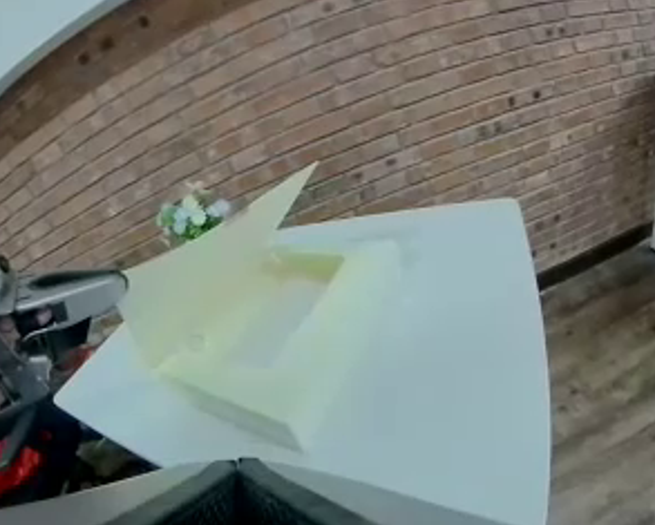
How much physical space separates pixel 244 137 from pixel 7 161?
2.506ft

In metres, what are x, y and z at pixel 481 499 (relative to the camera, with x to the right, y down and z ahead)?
(0.141, 0.193, 0.249)

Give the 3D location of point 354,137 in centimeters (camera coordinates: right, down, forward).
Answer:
(8.6, -36.5, 99.8)

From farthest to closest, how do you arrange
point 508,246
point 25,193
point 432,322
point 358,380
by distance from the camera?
point 25,193
point 508,246
point 432,322
point 358,380

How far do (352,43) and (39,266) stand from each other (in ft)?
4.061

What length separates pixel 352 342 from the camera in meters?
0.429

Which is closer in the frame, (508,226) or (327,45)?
(508,226)

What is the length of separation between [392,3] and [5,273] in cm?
107.7

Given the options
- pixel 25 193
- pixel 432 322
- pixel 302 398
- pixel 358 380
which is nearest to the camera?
pixel 302 398

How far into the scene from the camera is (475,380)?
0.354 metres

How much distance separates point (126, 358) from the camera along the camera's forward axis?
0.578 metres

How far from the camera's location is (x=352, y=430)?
0.344 meters

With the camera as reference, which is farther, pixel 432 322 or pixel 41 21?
pixel 41 21

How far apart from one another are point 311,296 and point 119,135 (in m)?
0.745

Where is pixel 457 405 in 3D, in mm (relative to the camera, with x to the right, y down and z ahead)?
(138, 142, 335)

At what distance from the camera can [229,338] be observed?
0.538 m

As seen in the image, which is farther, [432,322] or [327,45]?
[327,45]

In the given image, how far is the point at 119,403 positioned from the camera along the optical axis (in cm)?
47.0

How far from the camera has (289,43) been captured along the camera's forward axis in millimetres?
846

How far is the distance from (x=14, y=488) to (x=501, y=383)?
1.324 m

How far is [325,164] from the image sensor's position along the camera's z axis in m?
1.013

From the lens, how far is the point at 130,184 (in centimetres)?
89.5

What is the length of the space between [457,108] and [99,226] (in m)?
1.177
